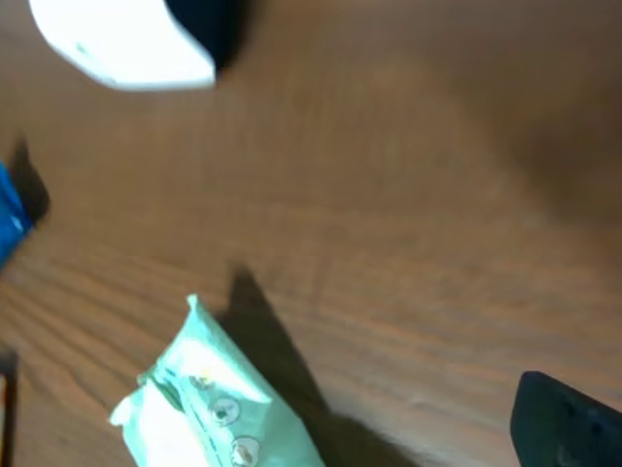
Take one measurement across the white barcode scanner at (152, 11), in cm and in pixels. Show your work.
True size: about 9.9 cm
Endpoints: (32, 11), (243, 11)
Size in the image = 243 - 32 = 211 px
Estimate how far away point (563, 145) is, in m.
0.18
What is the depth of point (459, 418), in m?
0.18
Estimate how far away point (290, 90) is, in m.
0.24
